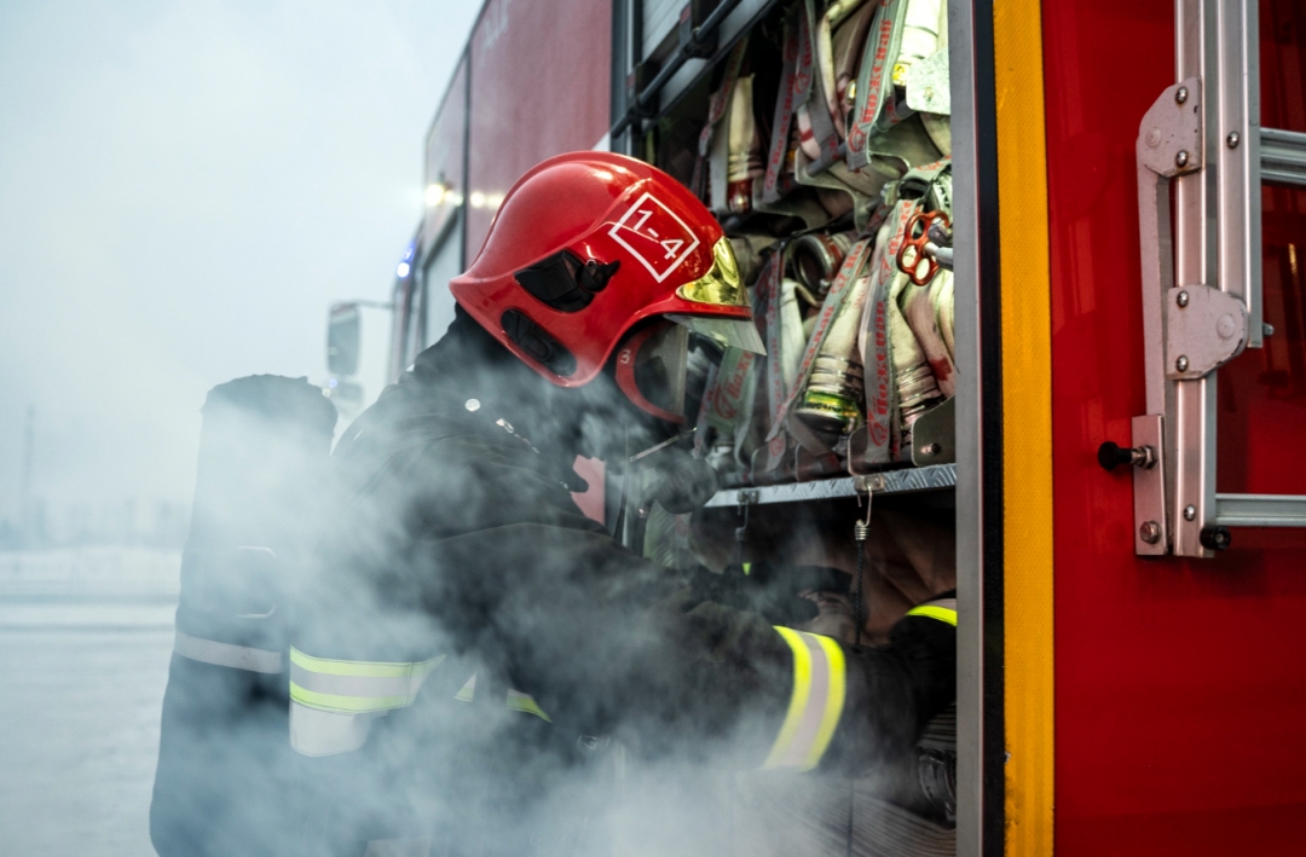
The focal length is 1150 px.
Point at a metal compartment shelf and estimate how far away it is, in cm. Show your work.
Position in the image: (843, 487)
Edges: (706, 503), (955, 474)
Apparent span = √((955 − 706)² + (503 − 474)²) = 251 px
Physical span ≈ 28.7 cm
Distance from the camera = focal length × physical span / apparent span = 1150 × 28.7 / 251 = 131.5 cm
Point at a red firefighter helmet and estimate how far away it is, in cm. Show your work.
Position in the image: (606, 274)
Edges: (486, 238), (755, 326)
Apparent span = √((755 − 486)² + (326 − 238)²) = 283 px
Physical span ≈ 33.3 cm
Distance from the camera = focal length × physical span / apparent span = 1150 × 33.3 / 283 = 135.3 cm
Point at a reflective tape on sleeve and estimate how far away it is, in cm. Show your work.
Position in the image: (356, 682)
Edges: (290, 682), (423, 681)
Apparent span = √((423 − 290)² + (682 − 681)²) = 133 px
Physical span ≈ 12.9 cm
Distance from the camera = focal length × physical span / apparent span = 1150 × 12.9 / 133 = 111.5 cm
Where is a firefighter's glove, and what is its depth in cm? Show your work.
Position in the image: (772, 589)
Edges: (695, 584), (847, 591)
Apparent span = √((847 − 695)² + (591 − 584)²) = 152 px
Physical span ≈ 20.8 cm
Distance from the camera = focal length × physical span / apparent span = 1150 × 20.8 / 152 = 157.4 cm
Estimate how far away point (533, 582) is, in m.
1.041
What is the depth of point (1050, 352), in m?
0.952
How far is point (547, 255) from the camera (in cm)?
133.1
